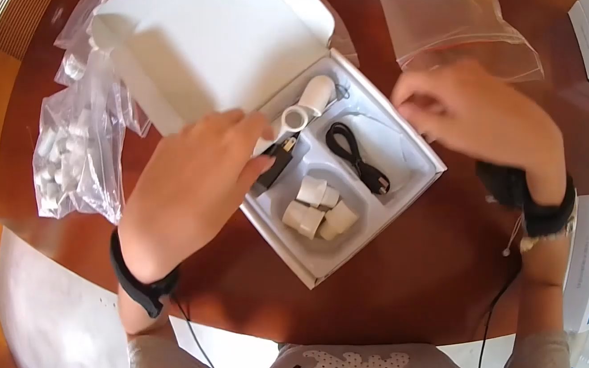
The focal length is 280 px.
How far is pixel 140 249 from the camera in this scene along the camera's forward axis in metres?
0.135

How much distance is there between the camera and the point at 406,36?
255 mm

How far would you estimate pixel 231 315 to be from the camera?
12.34 inches

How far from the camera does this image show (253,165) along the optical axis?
20.1cm

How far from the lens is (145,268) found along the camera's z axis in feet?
0.451

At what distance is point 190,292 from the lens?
312 millimetres

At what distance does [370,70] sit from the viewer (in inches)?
11.81

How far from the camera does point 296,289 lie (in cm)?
31.2
